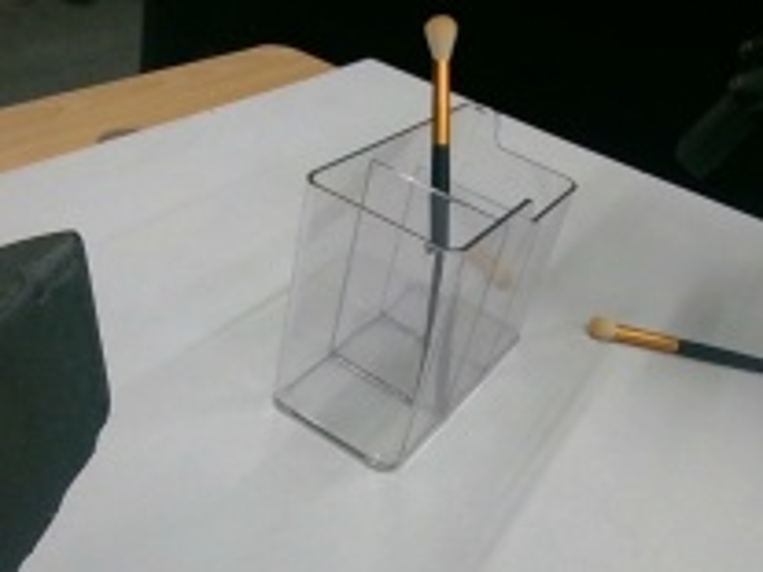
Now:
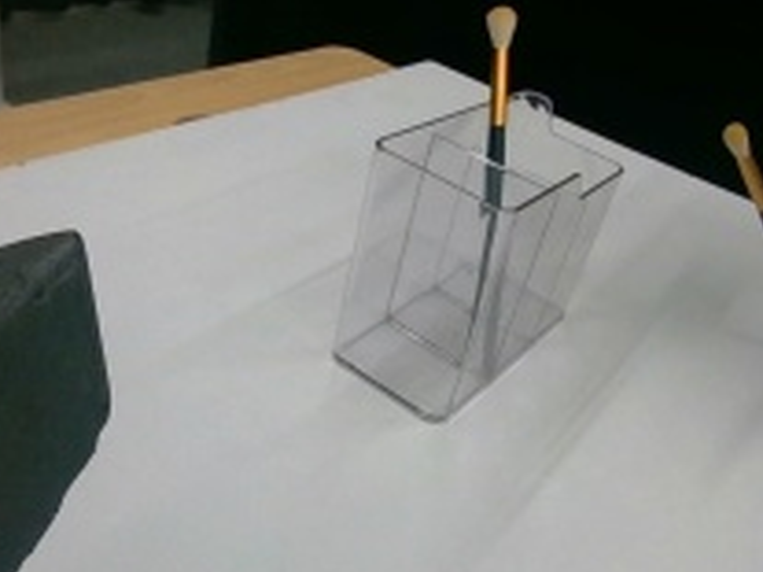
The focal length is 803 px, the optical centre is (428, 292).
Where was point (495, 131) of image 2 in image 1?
[438, 150]
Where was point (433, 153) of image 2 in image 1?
[371, 181]
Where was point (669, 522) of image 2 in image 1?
[638, 565]
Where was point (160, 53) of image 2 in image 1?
[93, 46]
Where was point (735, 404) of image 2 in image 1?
[699, 424]
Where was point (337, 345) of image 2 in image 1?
[278, 388]
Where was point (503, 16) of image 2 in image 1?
[441, 27]
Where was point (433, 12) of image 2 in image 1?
[374, 8]
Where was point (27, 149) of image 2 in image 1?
out of view
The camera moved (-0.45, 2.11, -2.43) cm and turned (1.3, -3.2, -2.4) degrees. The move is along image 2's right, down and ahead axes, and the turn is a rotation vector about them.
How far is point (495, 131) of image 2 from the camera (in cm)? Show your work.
Match in image 1: (438, 150)
Lens distortion: small
Corrected for the turn = (438, 150) rotated by (-1.3, 3.2, 2.4) degrees = (488, 170)
Parallax in y = 170 - 131 = 39 px
Pixels from centre = 170 - 292 = -122 px
Depth = (focal length * move down - pixels from centre * move ahead) / parallax = (803 * 2.11 - (-122) * (-2.43)) / 39 = (1694.33 - 296.46) / 39 = 1397.87 / 39 = 35.8 cm
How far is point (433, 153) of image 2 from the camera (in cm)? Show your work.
Match in image 1: (371, 181)
Lens distortion: small
Corrected for the turn = (371, 181) rotated by (-1.3, 3.2, 2.4) degrees = (420, 198)
Parallax in y = 198 - 153 = 45 px
Pixels from centre = 198 - 292 = -94 px
Depth = (focal length * move down - pixels from centre * move ahead) / parallax = (803 * 2.11 - (-94) * (-2.43)) / 45 = (1694.33 - 228.42) / 45 = 1465.91 / 45 = 32.6 cm
